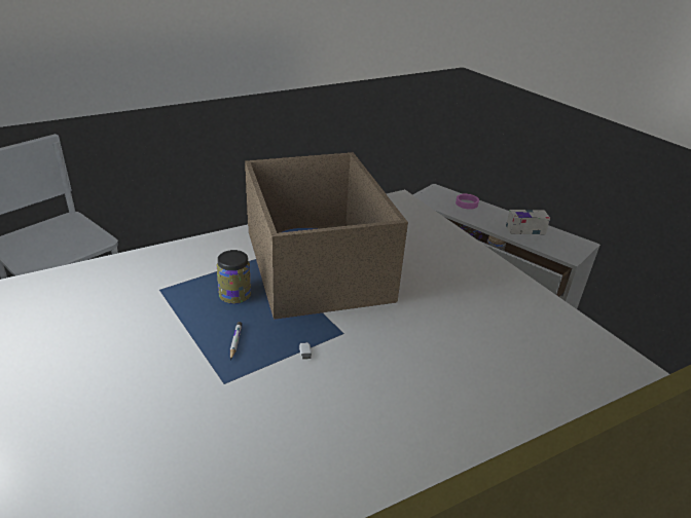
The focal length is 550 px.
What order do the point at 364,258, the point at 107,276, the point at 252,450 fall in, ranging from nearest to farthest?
1. the point at 252,450
2. the point at 364,258
3. the point at 107,276

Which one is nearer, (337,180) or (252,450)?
(252,450)

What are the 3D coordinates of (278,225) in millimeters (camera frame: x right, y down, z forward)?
(-193, -96, 1578)

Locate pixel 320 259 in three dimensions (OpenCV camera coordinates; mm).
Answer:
(-55, 1, 1205)

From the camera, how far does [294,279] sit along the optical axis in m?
1.213

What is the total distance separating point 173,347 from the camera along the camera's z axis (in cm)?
115.8

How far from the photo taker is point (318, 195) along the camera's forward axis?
156.4cm

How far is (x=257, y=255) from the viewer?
4.665 ft

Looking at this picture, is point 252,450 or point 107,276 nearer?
point 252,450

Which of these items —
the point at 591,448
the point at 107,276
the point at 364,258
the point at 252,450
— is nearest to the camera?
the point at 591,448

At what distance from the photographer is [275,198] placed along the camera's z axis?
152.9 cm

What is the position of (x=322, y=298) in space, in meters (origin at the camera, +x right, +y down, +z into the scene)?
(-0.054, 0.090, 1.266)

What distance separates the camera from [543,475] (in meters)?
0.470

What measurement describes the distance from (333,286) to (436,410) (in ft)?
1.165

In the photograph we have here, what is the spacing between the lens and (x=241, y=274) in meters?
1.253

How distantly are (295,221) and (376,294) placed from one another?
40.3 cm

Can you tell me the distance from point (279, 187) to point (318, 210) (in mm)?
140

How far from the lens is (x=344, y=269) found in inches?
48.81

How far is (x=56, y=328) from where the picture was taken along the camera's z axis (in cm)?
118.5

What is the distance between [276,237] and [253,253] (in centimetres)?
36.0

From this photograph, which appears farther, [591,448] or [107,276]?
[107,276]

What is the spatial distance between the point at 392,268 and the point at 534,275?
3.071ft

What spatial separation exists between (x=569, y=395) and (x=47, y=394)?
1013mm
